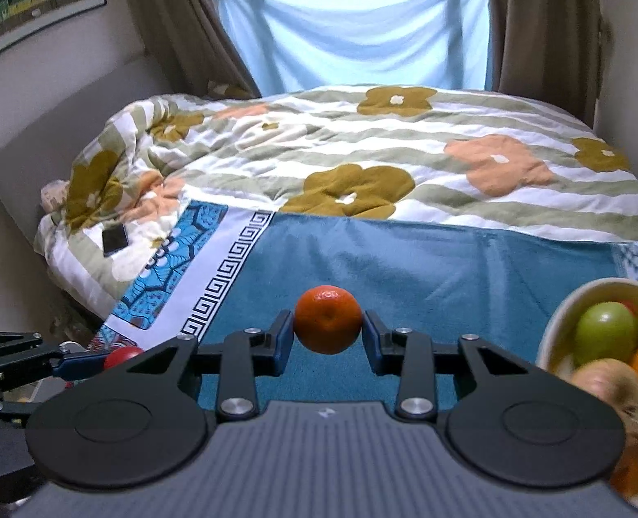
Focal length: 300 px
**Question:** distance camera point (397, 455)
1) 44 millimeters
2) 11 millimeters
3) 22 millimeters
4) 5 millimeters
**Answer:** 1

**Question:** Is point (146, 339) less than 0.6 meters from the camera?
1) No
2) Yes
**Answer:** 2

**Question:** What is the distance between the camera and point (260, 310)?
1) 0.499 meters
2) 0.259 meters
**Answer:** 2

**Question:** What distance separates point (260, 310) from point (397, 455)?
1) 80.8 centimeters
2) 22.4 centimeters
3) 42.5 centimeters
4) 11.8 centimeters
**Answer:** 2

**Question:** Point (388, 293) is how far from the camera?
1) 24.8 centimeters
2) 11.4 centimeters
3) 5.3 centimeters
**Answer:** 1

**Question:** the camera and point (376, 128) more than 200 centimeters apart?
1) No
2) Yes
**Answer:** 1

